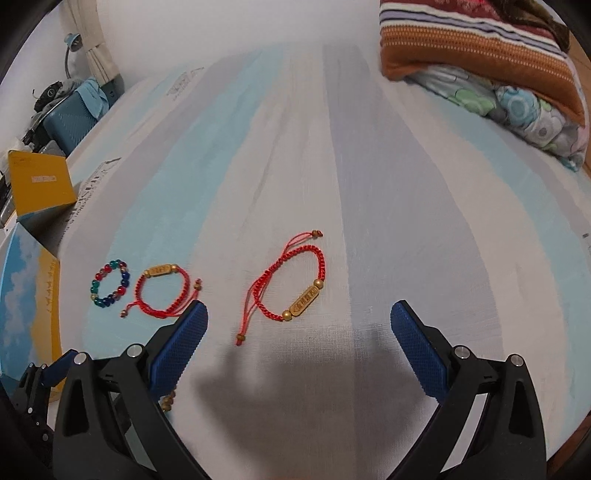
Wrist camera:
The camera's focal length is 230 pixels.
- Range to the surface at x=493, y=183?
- Around 0.247m.
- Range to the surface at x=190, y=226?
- Around 0.232m.
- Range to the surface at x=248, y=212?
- Around 0.236m.
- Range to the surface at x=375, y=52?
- Around 0.617m.
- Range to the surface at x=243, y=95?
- Around 0.460m.
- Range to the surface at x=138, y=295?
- Around 0.178m.
